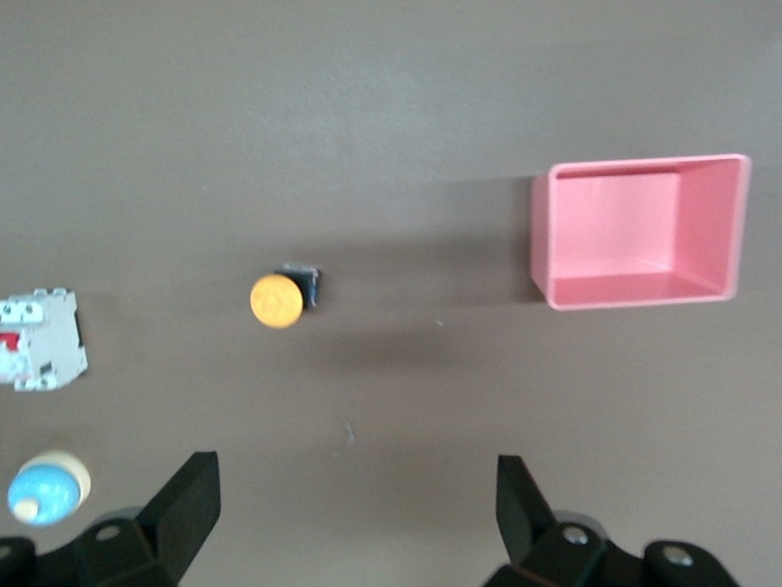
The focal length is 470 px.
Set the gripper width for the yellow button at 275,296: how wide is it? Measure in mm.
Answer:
~39 mm
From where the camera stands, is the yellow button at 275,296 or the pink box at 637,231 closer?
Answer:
the yellow button
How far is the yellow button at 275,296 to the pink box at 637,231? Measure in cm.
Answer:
~31.7 cm
